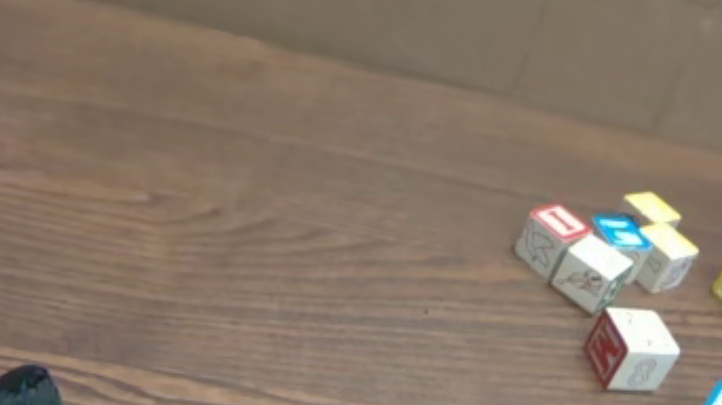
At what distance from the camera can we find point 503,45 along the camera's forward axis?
0.599m

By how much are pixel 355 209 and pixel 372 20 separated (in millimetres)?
237

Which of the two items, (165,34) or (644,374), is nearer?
(644,374)

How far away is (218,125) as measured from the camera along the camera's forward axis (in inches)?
18.43

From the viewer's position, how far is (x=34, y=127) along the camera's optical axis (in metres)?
0.418

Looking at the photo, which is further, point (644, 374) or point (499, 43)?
point (499, 43)

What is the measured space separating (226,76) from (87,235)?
0.209 metres

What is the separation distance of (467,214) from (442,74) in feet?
0.696

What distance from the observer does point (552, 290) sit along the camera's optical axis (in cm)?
40.1

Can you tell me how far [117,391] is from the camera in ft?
0.929

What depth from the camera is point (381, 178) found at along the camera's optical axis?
18.08 inches

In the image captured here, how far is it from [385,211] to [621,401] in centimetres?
17.3

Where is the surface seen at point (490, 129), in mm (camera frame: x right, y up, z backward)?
(108, 61, -560)

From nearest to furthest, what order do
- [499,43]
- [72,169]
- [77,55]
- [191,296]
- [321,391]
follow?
1. [321,391]
2. [191,296]
3. [72,169]
4. [77,55]
5. [499,43]

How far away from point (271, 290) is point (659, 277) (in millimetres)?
237

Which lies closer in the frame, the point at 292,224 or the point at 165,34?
the point at 292,224

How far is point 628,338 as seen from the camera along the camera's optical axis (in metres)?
0.332

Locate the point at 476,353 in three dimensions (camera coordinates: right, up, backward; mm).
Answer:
(58, -75, -345)

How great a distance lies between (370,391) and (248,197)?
0.148 m

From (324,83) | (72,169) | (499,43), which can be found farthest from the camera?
(499,43)

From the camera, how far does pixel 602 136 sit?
1.974ft

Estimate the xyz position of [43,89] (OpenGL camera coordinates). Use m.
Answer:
(-0.204, 0.073, -0.452)

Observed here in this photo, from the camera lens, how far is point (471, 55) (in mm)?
606
